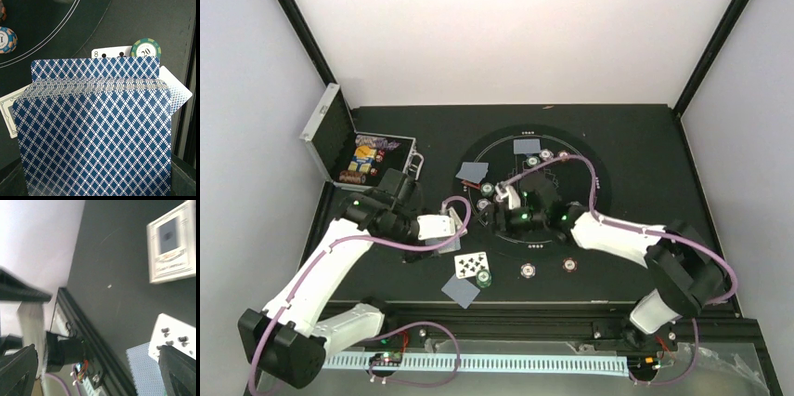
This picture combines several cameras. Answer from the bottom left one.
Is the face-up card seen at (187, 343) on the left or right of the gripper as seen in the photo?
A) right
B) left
A
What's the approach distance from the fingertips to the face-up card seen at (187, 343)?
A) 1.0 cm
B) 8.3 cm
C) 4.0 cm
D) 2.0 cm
B
